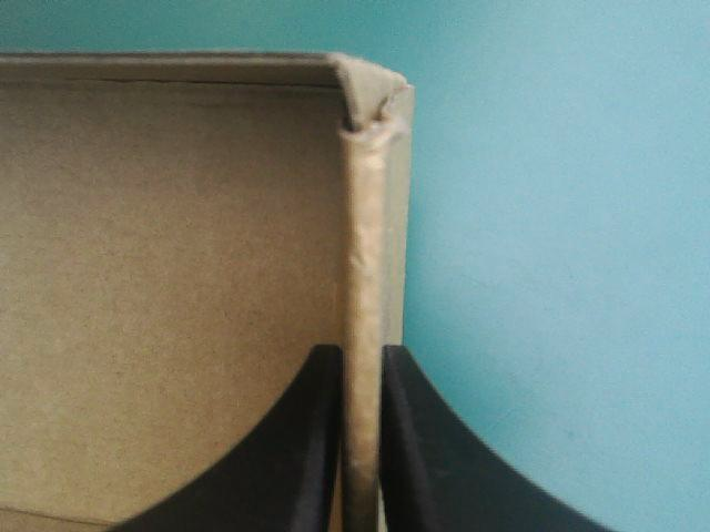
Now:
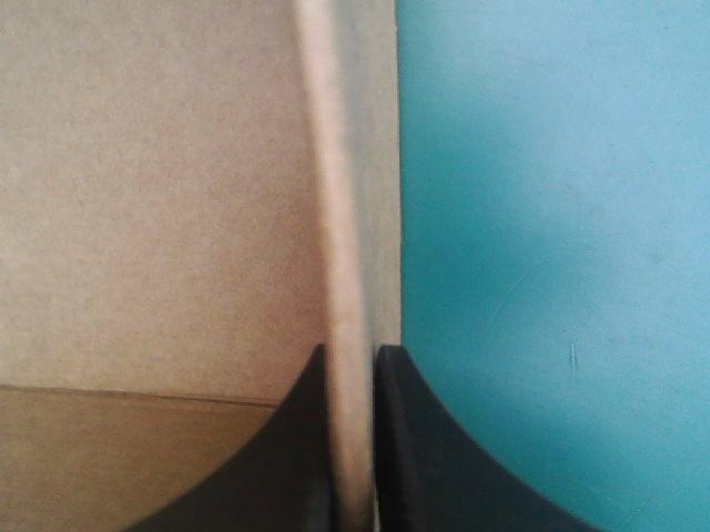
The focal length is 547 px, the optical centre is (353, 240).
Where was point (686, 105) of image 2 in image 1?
[585, 324]
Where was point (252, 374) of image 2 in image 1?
hidden
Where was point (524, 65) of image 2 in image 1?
[481, 284]
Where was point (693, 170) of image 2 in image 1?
[592, 369]
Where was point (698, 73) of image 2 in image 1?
[592, 305]
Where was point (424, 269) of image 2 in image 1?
hidden
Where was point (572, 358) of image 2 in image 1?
hidden
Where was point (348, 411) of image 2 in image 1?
moved
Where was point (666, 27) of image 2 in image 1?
[571, 273]
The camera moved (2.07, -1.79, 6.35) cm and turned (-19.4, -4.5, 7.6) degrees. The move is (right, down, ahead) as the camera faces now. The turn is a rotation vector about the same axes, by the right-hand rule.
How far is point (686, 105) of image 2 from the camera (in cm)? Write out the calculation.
In image 1: (585, 324)
Lens distortion: small
With the camera's turn undone = (585, 324) rotated by (19.4, 4.5, -7.6) degrees = (639, 100)
Disparity in x = 639 − 686 = -47 px
Pixels from centre = 639 − 353 = 286 px
Depth = (focal length × move right − pixels from centre × move ahead) ÷ disparity = (547 × 2.07 − 286 × 6.35) ÷ (-47) = (1132.29 − 1816.1) ÷ (-47) = -683.81 ÷ (-47) = 14.5 cm
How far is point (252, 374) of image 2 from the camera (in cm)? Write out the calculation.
In image 1: hidden, so can't triangulate
Depth ≈ 17.6 cm
